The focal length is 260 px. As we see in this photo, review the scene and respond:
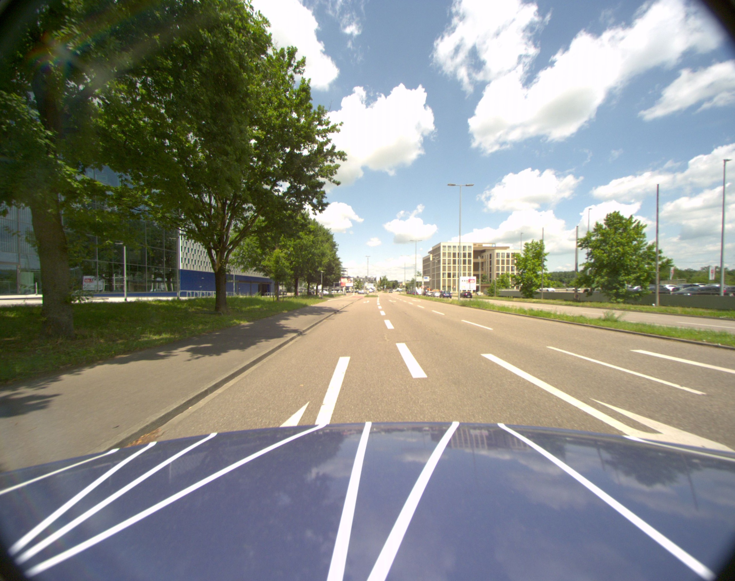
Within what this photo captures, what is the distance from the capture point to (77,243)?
739 cm

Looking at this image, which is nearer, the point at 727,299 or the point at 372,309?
the point at 372,309

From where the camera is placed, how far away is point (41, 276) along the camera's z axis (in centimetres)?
648

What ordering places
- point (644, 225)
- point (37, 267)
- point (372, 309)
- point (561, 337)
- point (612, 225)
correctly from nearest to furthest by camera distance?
point (37, 267) < point (561, 337) < point (372, 309) < point (644, 225) < point (612, 225)

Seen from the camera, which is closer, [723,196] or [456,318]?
[456,318]

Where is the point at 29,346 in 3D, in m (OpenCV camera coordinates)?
(-8.57, 1.34, 6.51)

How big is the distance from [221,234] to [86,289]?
7248mm

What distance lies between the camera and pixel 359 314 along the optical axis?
18272 millimetres

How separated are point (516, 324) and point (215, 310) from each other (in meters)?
17.3

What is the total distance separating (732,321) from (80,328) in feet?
105

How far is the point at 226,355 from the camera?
21.3 ft

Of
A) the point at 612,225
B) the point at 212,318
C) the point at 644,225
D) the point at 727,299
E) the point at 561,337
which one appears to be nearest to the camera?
the point at 561,337

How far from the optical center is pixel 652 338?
7430 mm

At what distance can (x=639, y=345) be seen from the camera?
275 inches

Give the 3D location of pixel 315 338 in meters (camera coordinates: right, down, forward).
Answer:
(-1.92, 1.64, 9.30)

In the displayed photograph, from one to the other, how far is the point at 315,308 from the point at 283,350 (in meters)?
14.4

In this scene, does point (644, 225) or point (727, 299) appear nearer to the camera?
point (727, 299)

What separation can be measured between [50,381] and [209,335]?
14.9 ft

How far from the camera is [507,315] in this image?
48.9 feet

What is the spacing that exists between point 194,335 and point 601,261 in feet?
125

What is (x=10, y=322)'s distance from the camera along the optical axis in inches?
328

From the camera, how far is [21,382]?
4325mm

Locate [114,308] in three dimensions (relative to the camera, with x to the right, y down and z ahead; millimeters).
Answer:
(-12174, 706, 12372)
